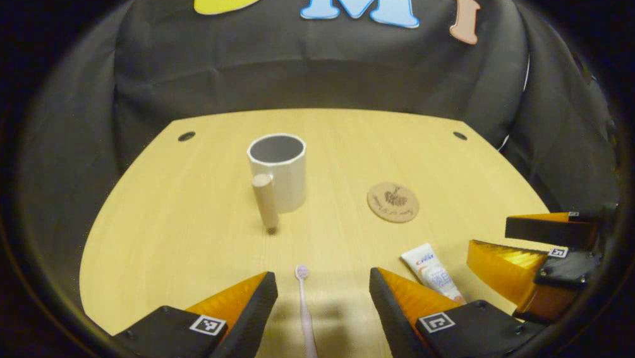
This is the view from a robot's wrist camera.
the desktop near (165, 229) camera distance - 0.300 m
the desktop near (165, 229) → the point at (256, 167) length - 0.251 m
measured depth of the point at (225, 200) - 0.368 m
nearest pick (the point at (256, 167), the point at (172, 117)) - The point at (256, 167)
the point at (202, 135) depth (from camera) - 0.557 m
